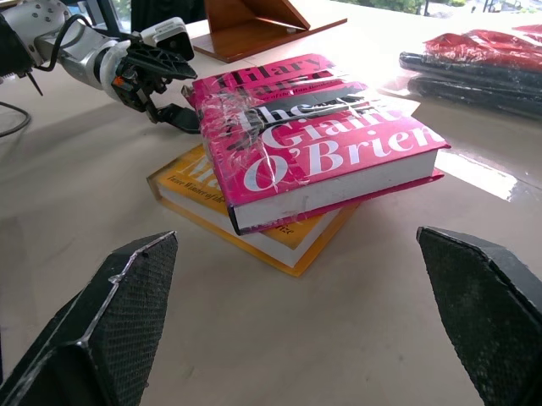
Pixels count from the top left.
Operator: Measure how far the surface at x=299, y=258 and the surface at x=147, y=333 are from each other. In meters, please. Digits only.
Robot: 0.15
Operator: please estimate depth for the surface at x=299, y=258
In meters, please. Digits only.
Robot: 0.22
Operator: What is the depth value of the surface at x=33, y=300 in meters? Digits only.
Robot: 0.23
